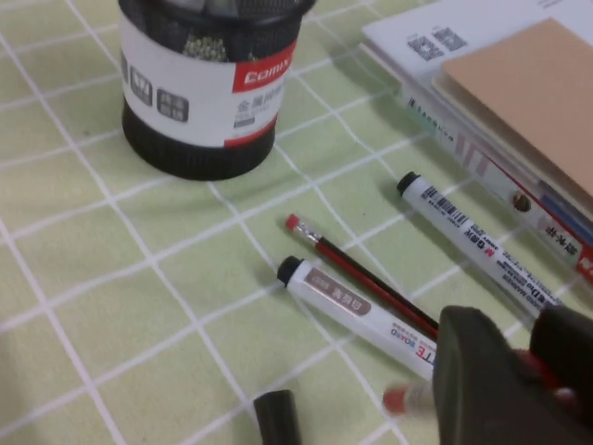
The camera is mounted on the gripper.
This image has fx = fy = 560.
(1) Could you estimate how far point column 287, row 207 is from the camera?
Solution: Around 29.4 cm.
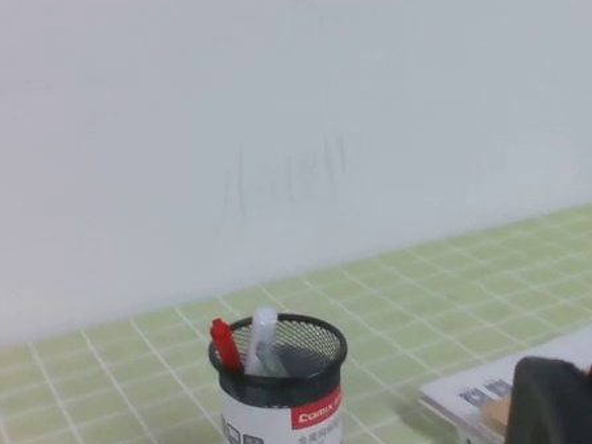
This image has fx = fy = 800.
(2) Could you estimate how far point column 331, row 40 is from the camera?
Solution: Around 78.4 cm.
